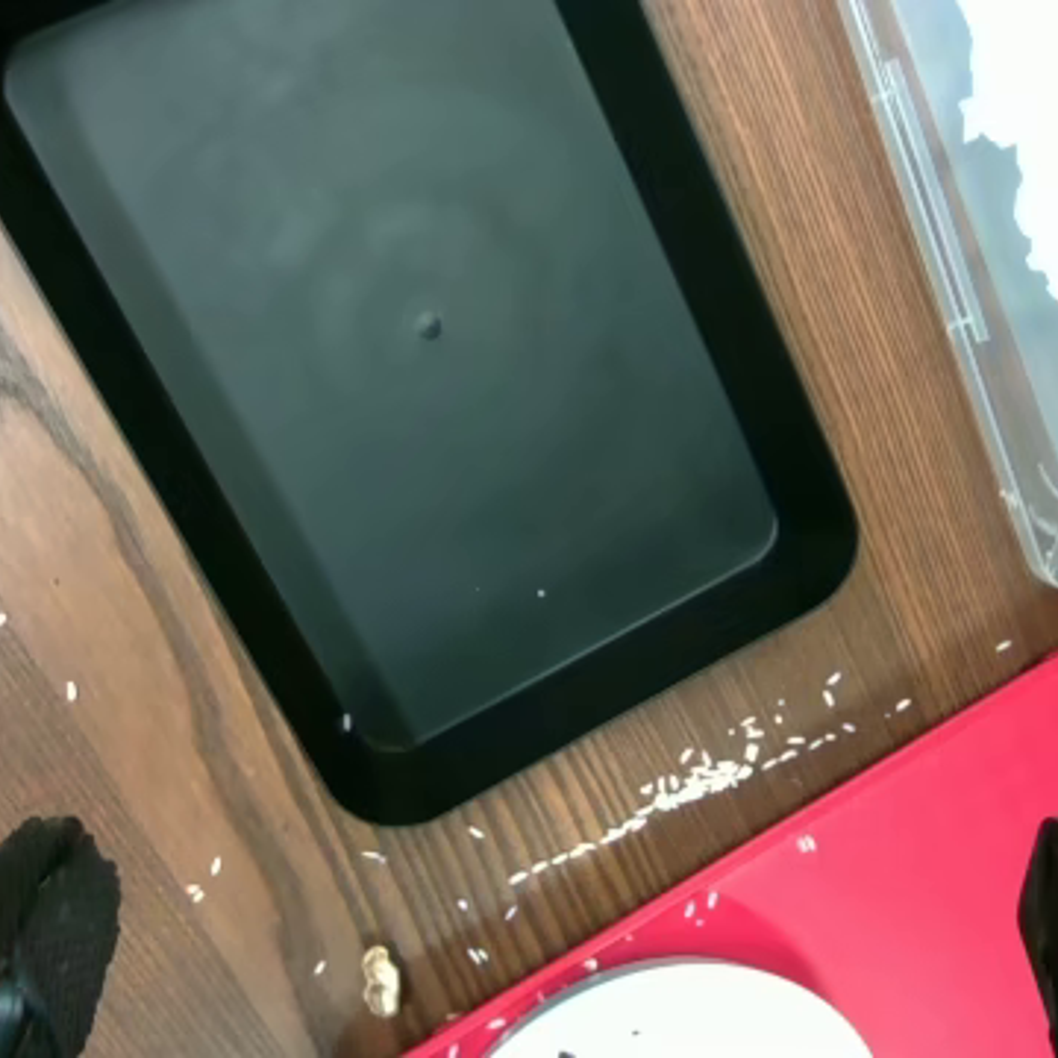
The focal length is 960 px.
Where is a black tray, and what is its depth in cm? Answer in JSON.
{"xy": [362, 204], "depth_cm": 30.2}
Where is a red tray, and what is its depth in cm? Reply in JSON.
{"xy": [865, 900], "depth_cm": 37.5}
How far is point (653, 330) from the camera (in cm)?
32.7
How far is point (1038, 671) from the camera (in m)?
0.376
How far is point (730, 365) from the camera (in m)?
0.330
